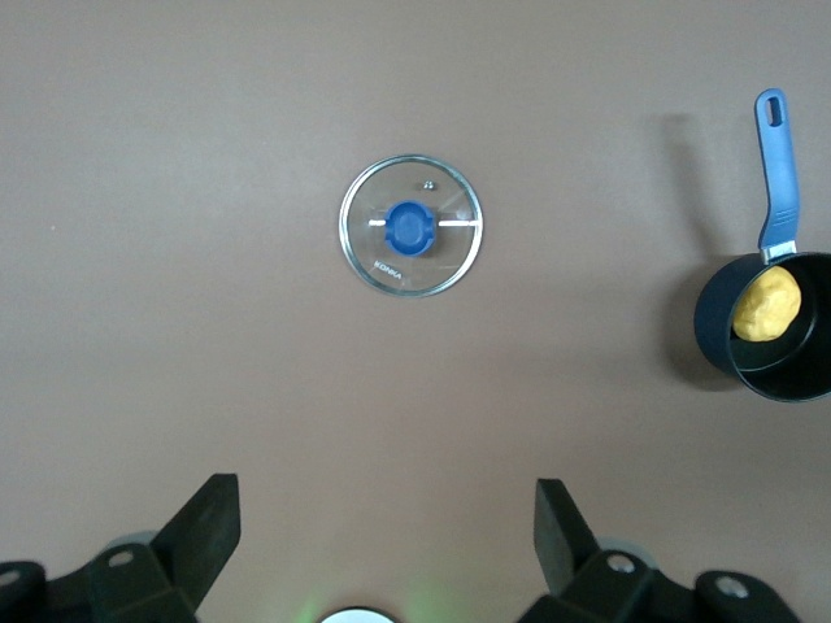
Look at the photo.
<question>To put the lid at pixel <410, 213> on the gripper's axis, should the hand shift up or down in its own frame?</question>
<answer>Up.</answer>
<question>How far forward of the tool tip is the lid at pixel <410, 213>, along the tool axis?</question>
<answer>About 406 mm.</answer>
